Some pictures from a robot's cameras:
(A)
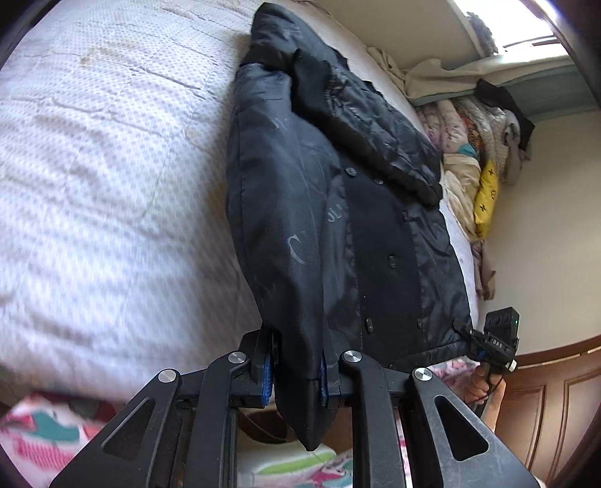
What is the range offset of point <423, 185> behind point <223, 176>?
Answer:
7.0 in
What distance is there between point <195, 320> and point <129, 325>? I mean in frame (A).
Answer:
1.5 in
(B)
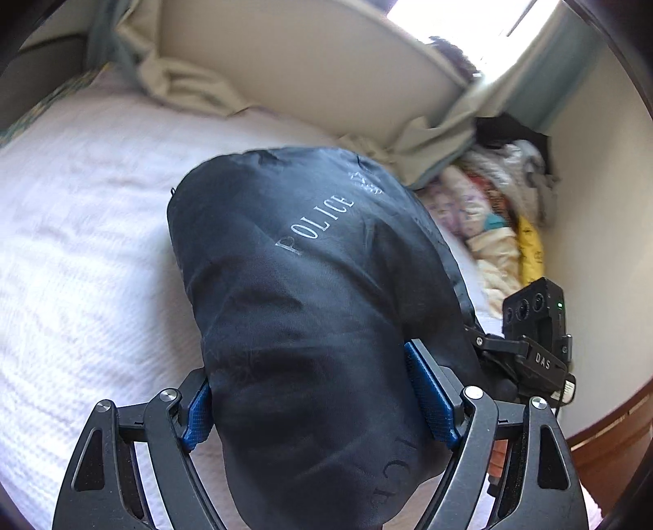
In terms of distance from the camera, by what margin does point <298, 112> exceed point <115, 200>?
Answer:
19.6 in
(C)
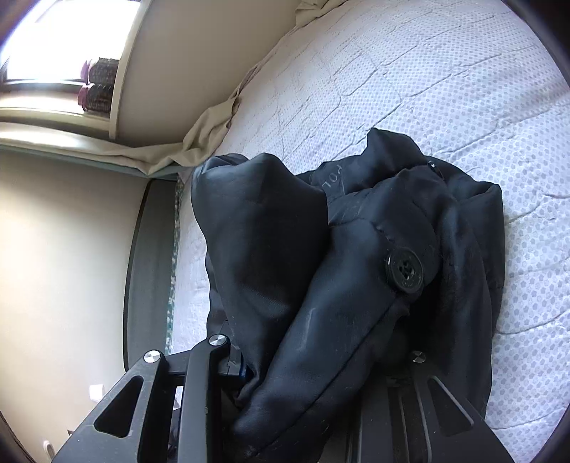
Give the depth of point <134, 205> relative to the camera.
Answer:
40.2 in
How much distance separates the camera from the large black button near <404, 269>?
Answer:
2.6 in
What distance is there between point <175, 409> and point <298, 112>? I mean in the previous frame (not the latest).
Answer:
36.6 in
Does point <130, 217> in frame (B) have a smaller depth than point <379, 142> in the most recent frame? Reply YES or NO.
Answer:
NO
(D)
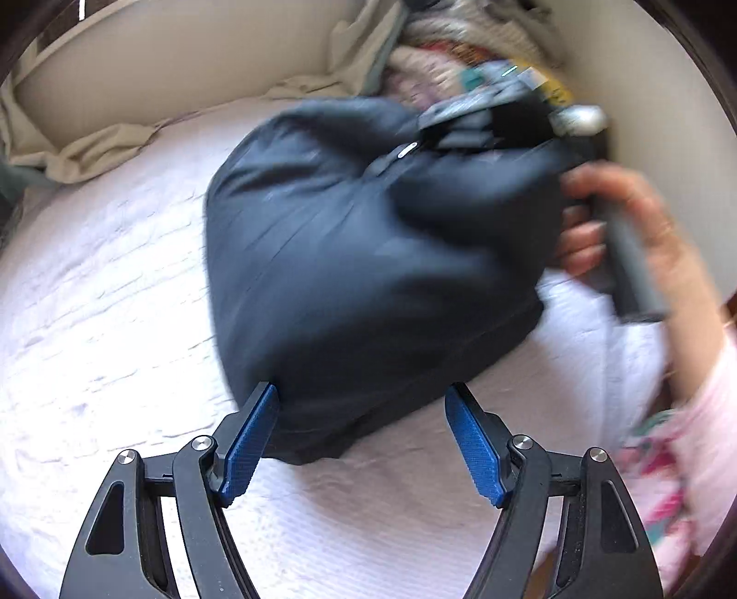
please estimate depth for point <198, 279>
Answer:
10.7 in
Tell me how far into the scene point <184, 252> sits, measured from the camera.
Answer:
11.5 in
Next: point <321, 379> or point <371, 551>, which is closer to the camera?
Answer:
point <321, 379>
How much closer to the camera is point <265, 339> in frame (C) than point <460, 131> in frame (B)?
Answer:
25.2 in
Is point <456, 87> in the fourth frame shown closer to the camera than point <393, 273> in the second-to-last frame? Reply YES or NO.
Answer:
NO
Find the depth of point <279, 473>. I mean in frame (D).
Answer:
7.3 in
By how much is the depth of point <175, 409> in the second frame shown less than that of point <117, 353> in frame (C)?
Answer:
26.8 in
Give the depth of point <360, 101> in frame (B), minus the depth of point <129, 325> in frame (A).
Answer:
25.6 in
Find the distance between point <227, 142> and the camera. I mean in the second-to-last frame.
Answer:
24.8 in
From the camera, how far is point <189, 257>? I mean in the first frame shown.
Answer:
4.9 in
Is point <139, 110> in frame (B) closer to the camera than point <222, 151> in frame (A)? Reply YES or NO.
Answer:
NO
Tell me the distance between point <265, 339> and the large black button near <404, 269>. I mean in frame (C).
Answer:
2.1 in
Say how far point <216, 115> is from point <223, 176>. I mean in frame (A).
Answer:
2.4 in
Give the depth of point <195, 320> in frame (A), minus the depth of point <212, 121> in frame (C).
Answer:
-23.0 in
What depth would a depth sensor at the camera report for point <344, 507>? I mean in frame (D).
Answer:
6.9 in
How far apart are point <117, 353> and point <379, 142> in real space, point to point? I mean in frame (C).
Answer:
48.2 in
